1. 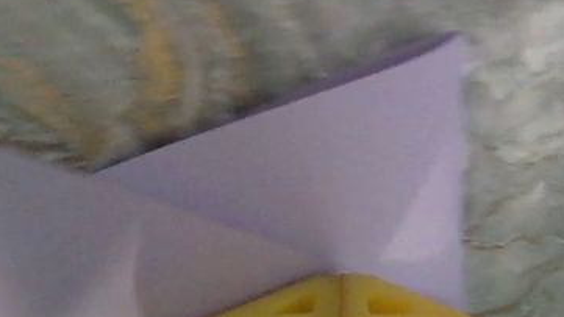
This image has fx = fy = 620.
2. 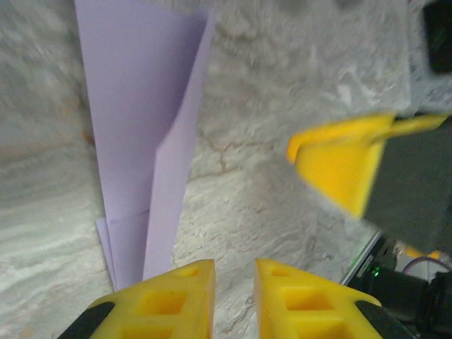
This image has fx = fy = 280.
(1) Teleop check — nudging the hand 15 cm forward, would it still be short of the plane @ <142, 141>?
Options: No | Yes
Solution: No
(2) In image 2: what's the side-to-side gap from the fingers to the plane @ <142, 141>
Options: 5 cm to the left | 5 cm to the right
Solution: 5 cm to the left
